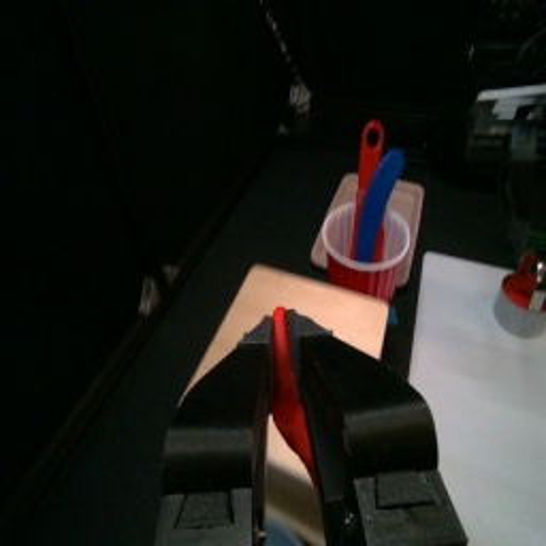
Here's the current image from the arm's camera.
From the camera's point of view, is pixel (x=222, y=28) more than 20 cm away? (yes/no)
Yes
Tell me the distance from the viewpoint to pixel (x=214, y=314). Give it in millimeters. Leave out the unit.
494
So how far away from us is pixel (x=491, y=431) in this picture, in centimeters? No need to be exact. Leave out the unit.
33
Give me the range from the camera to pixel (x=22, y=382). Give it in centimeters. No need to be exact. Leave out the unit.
36
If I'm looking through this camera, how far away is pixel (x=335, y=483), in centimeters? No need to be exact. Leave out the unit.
10
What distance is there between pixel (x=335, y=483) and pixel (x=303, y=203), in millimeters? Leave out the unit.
540
